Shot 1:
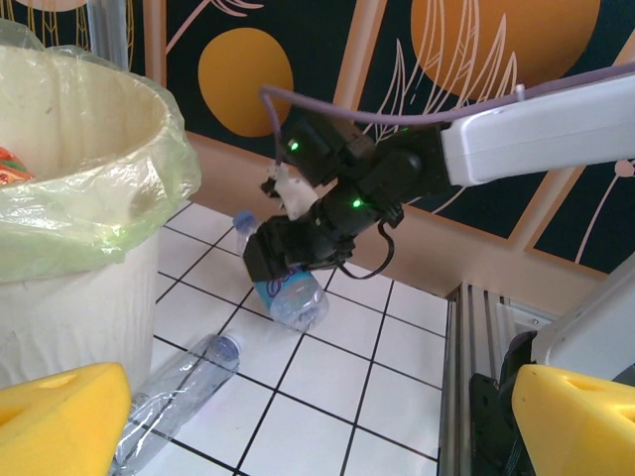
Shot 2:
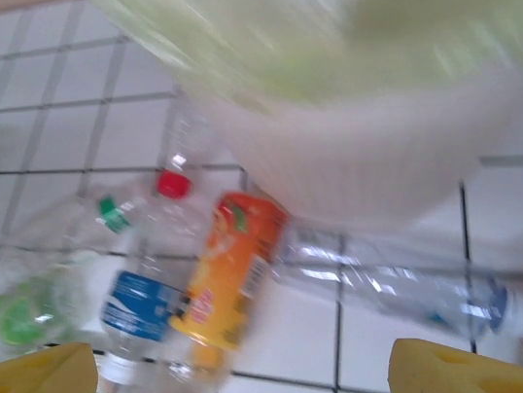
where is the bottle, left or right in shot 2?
Right.
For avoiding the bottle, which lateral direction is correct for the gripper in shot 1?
Right.
